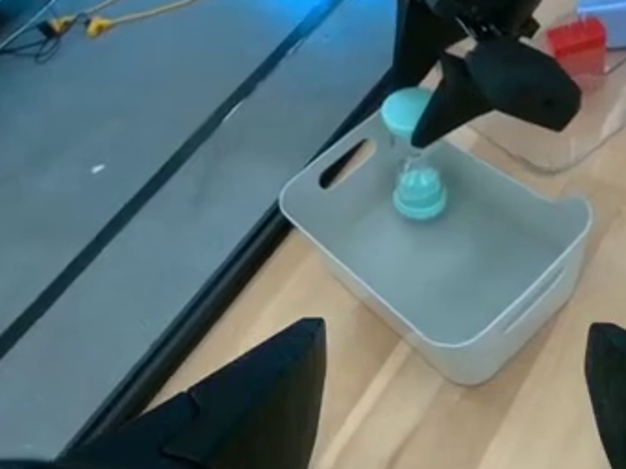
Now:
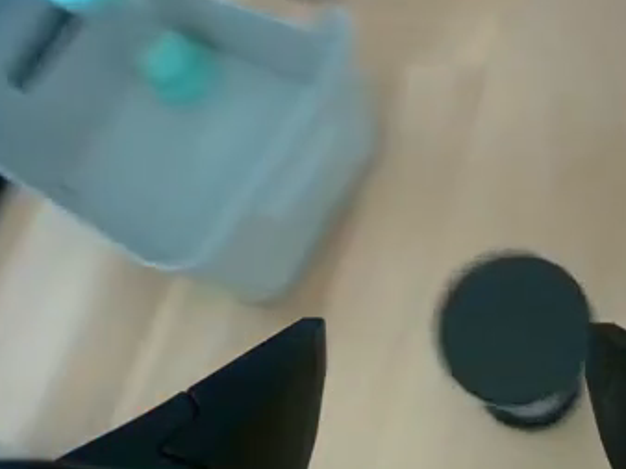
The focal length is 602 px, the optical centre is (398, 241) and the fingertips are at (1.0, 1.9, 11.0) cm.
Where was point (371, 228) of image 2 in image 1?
[558, 350]
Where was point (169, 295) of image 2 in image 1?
[391, 359]
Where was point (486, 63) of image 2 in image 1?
out of view
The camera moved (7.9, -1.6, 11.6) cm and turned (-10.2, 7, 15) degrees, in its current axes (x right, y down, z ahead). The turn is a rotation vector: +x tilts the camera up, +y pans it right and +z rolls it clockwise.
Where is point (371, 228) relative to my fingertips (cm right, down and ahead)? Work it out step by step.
In image 1: (558, 350)
Lens distortion: small
With the camera's turn undone = (558, 350) rotated by (10.2, -7, -15) degrees = (489, 207)
Parallax in x = 489 - 371 = 118 px
Pixels from centre = 489 - 398 = 91 px
Depth = (focal length * move right - pixels from centre * move ahead) / parallax = (602 * 7.9 - 91 * 11.6) / 118 = (4755.8 - 1055.6) / 118 = 3700.2 / 118 = 31.4 cm
Right of the camera = (x - centre x) * depth / focal length = (371 - 398) * 31.4 / 602 = -1.4 cm
Down from the camera = (y - centre y) * depth / focal length = (228 - 241) * 31.4 / 602 = -0.7 cm
Offset = (right, down, depth) - fingertips = (-1.4, -0.7, 31.4) - (1.0, 1.9, 11.0) = (-2.4, -2.6, 20.4) cm
Is that point where the fingertips would close? no
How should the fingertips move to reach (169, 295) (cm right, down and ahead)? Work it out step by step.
In image 1: (391, 359)
Lens distortion: small
With the camera's turn undone = (391, 359) rotated by (10.2, -7, -15) degrees = (335, 259)
Parallax in x = 335 - 169 = 166 px
Pixels from centre = 335 - 398 = -63 px
Depth = (focal length * move right - pixels from centre * move ahead) / parallax = (602 * 7.9 - (-63) * 11.6) / 166 = (4755.8 - (-730.8)) / 166 = 5486.6 / 166 = 33.1 cm
Right of the camera = (x - centre x) * depth / focal length = (169 - 398) * 33.1 / 602 = -12.6 cm
Down from the camera = (y - centre y) * depth / focal length = (295 - 241) * 33.1 / 602 = 3.0 cm
Offset = (right, down, depth) - fingertips = (-12.6, 3.0, 33.1) - (1.0, 1.9, 11.0) = (-13.6, 1.1, 22.1) cm
Is that point where the fingertips would close? no
